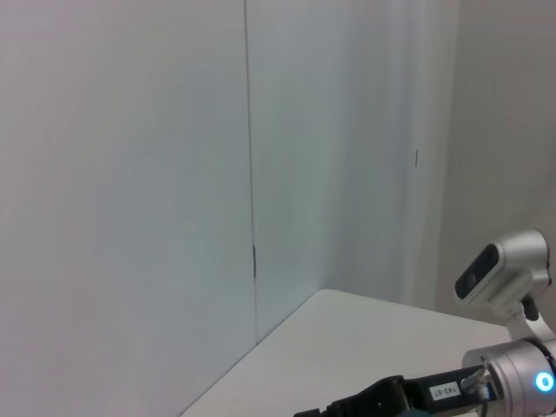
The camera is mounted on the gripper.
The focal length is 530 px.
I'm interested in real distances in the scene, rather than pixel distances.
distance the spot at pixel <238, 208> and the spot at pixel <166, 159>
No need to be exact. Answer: Close to 6 inches.
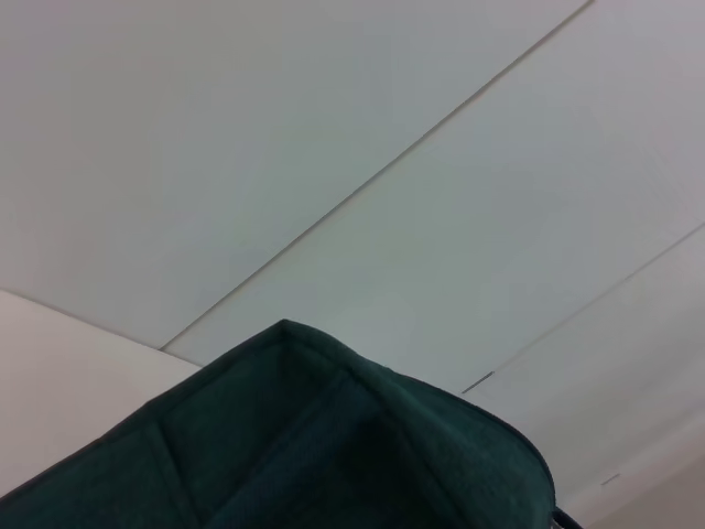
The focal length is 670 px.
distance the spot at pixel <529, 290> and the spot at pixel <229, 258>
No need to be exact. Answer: Close to 12 inches.
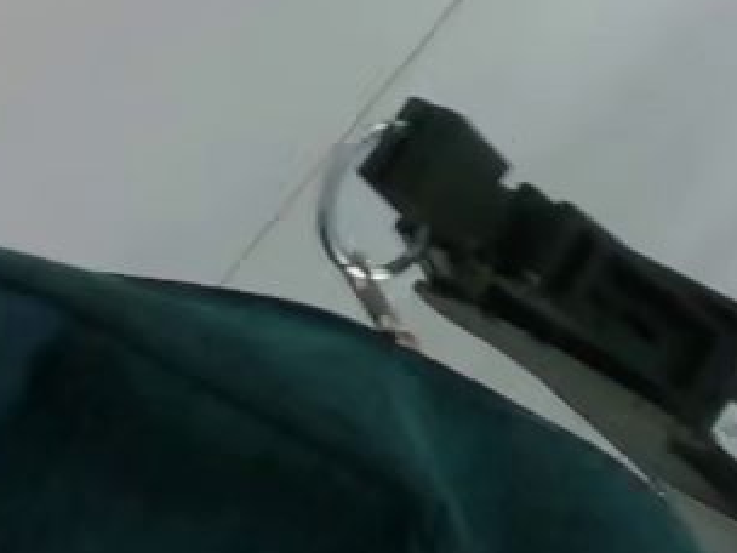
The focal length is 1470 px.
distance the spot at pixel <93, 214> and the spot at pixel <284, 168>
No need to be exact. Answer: Close to 4 inches.
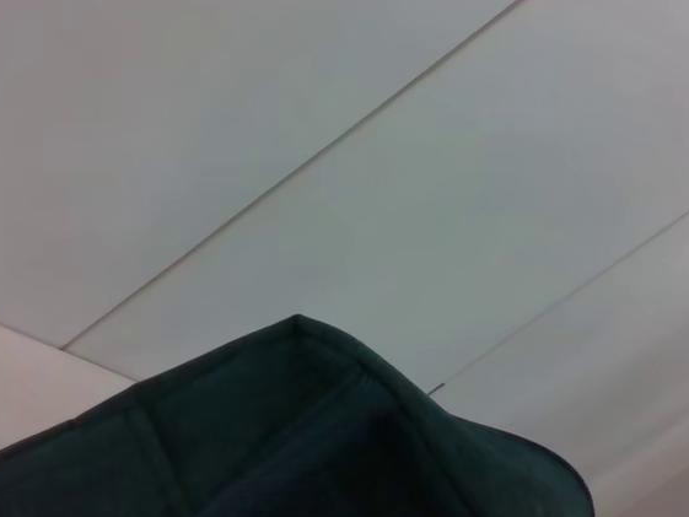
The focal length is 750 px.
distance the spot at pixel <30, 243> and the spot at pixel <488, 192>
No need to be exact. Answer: Close to 12 inches.
